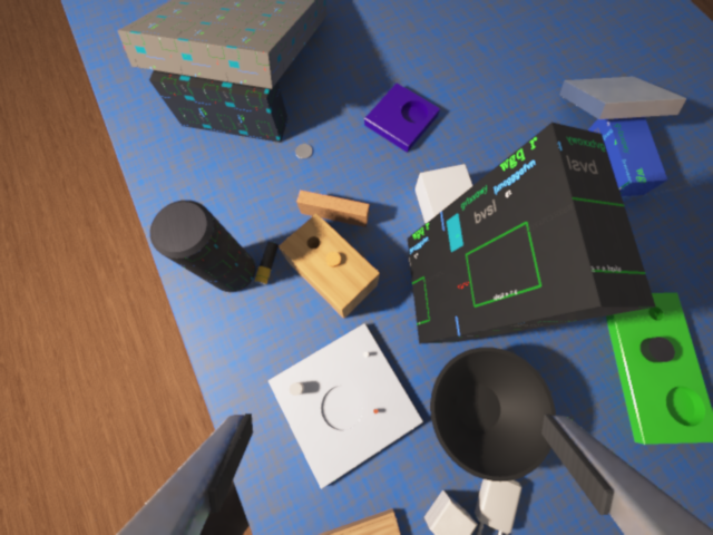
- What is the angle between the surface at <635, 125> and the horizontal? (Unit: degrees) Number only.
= 0
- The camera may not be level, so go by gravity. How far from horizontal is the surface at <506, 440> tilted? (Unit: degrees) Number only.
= 49
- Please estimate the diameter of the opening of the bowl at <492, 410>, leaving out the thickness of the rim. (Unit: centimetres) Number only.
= 10.9
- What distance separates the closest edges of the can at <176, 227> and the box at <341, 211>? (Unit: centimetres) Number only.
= 8.0
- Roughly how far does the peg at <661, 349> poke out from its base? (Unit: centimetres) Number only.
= 1.2
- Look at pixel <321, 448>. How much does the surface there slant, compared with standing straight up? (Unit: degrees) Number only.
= 90
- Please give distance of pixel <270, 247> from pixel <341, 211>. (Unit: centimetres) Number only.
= 9.4
